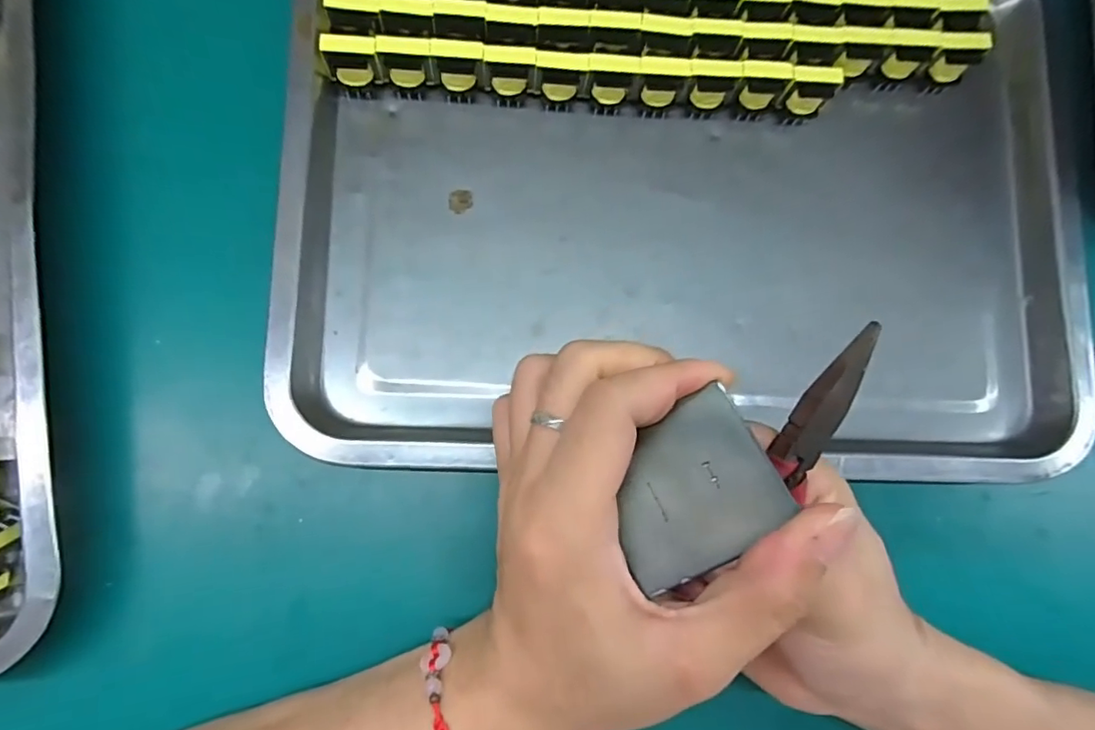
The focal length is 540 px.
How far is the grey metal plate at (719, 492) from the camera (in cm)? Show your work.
Endpoints: (624, 558), (773, 463)
Physical size ~ 5.2 cm
Apparent size = sqrt((773 - 624)**2 + (558 - 463)**2) = 177 px
Depth = focal length * physical size / apparent size = 540 * 5.2 / 177 = 15.9 cm
